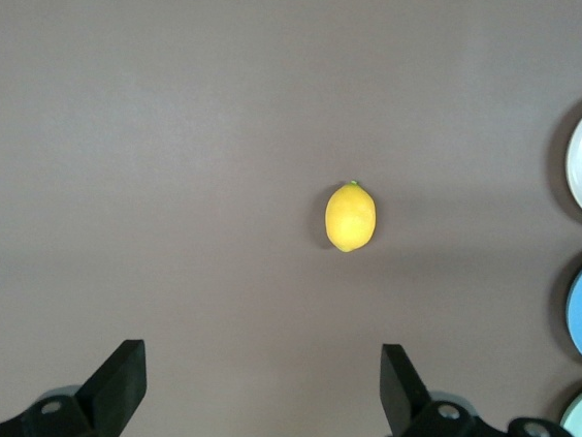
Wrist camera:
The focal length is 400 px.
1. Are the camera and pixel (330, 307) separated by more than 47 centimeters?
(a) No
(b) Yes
b
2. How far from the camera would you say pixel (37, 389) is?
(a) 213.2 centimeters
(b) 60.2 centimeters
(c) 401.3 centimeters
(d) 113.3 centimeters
b
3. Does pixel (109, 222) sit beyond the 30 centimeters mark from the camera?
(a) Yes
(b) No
a
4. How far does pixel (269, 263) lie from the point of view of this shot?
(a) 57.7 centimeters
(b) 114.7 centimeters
a
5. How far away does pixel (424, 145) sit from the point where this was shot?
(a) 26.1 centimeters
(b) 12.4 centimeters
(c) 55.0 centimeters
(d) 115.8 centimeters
c
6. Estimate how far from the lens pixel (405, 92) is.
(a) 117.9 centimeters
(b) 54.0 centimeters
b
